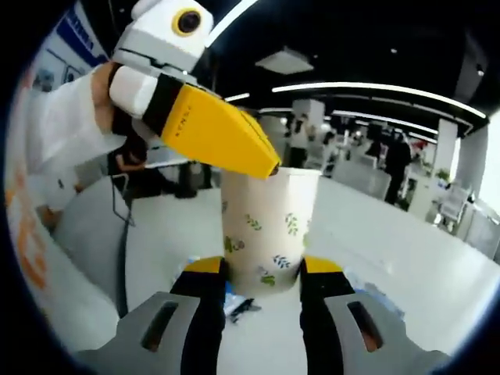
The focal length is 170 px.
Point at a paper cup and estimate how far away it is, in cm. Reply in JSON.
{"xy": [266, 212], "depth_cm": 7.7}
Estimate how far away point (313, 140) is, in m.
3.14
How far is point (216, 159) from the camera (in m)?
0.06
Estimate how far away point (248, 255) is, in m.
0.08
